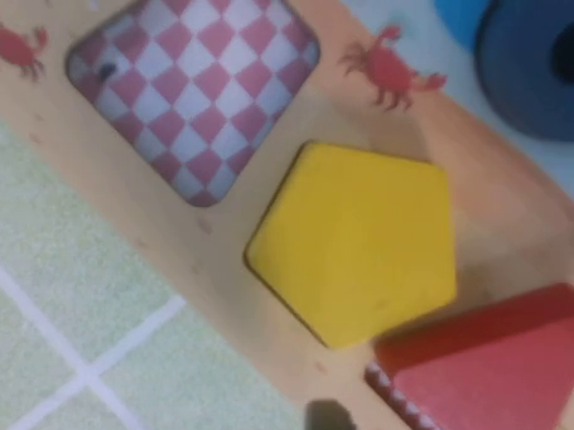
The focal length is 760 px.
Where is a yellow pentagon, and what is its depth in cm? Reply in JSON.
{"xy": [358, 240], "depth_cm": 13.5}
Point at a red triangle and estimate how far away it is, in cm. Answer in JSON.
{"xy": [502, 368], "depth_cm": 13.7}
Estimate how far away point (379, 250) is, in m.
0.135
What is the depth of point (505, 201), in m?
0.138
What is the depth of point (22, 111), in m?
0.132
